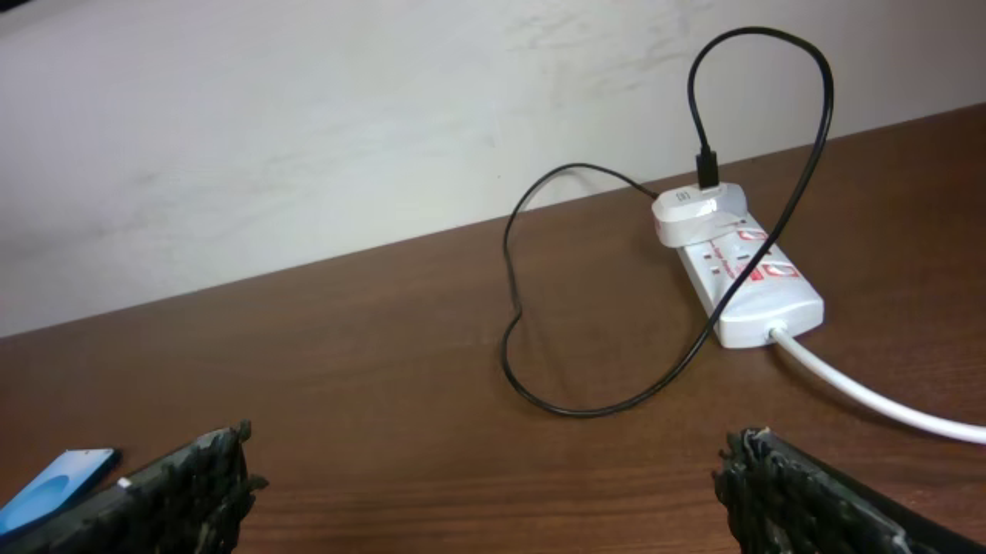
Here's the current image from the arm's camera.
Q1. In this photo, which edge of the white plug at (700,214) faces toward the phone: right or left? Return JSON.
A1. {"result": "left"}

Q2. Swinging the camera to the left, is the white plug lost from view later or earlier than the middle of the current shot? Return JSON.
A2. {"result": "earlier"}

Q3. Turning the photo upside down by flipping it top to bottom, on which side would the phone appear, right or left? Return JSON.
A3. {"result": "left"}

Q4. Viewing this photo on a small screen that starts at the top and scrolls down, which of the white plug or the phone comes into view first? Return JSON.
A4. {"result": "the white plug"}

